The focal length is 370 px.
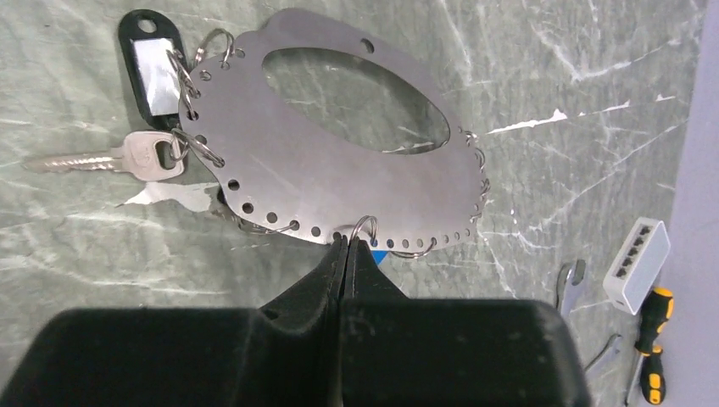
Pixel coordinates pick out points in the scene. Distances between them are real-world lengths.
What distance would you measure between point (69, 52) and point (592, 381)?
596mm

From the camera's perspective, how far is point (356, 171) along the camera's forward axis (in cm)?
17.7

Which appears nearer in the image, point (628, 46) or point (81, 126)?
point (81, 126)

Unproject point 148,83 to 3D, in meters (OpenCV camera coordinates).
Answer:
(-0.086, -0.047, 0.144)

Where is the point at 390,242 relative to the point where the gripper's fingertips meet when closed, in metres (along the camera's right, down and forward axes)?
(0.018, 0.001, 0.033)

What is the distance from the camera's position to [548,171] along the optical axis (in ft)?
1.04

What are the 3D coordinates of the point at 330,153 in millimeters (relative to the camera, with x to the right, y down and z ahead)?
(-17, -22, 172)

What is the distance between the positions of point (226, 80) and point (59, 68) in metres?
0.06

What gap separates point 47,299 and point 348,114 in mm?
159

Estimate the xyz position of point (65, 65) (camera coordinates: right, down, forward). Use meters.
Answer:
(-0.113, -0.051, 0.137)

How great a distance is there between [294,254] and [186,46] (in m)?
0.11

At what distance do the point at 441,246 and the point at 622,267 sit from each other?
13.53 inches

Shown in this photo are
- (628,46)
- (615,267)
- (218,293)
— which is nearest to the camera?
(218,293)

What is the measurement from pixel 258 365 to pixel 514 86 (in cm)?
28.4

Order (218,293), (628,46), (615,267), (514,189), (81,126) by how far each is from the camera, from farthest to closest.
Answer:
(615,267) → (628,46) → (514,189) → (218,293) → (81,126)

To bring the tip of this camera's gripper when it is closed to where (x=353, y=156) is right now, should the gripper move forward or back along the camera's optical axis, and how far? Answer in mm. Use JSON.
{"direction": "forward", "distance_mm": 28}

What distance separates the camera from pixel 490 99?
0.26 m

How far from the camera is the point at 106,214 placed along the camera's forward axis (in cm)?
15.3

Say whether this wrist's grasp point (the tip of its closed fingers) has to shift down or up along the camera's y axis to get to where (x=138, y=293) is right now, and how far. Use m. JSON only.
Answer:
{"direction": "down", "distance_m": 0.023}

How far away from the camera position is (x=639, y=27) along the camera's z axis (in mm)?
351

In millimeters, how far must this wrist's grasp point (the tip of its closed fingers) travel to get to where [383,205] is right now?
39

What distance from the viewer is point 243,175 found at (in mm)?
151

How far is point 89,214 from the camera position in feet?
0.49

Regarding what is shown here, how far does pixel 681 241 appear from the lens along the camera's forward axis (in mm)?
497

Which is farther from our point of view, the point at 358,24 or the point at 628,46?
the point at 628,46

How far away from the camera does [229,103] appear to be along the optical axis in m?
0.15

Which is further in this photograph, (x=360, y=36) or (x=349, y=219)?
(x=360, y=36)
